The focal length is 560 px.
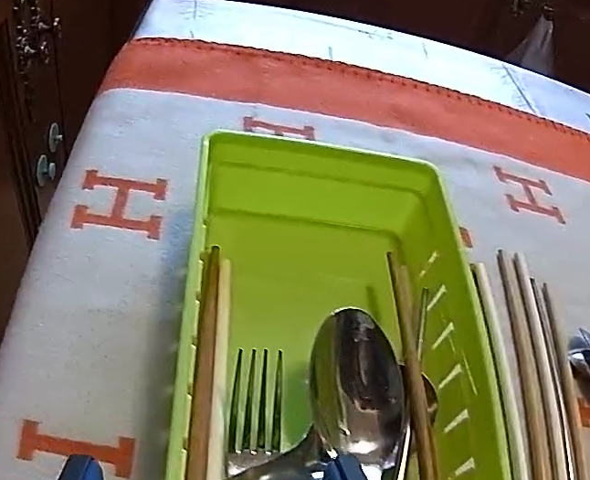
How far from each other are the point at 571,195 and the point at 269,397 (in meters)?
0.29

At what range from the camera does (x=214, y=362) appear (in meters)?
0.23

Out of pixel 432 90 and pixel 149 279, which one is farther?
pixel 432 90

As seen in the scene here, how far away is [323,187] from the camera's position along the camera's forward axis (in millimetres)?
289

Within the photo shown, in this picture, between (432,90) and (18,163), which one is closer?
(432,90)

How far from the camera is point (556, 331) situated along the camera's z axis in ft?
0.95

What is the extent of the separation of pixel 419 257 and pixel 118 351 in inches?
5.99

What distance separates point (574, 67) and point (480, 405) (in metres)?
1.03

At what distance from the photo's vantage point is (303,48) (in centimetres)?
45.0

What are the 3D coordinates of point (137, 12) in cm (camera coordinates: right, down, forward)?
(-25.6, -40.3, 89.5)

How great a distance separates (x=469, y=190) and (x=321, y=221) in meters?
0.12

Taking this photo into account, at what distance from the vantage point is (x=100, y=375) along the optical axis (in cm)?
21.9

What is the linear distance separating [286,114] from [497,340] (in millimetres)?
197

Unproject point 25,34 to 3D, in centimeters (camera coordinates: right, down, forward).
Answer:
(-25.1, -21.1, 47.8)

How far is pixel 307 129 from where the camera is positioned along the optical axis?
0.36 m

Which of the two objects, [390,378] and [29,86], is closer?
[390,378]

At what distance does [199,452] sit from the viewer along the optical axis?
0.651ft

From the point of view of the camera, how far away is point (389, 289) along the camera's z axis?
0.925 feet

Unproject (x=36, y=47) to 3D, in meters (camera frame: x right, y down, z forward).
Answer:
(-0.254, -0.208, 0.512)

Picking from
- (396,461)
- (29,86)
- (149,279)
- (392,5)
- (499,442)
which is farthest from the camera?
(392,5)

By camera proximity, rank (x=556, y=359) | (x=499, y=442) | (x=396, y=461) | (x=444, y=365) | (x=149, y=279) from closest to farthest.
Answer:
(x=499, y=442) < (x=396, y=461) < (x=444, y=365) < (x=149, y=279) < (x=556, y=359)

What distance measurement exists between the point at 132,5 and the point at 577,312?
0.85 meters

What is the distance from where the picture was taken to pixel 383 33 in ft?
1.67
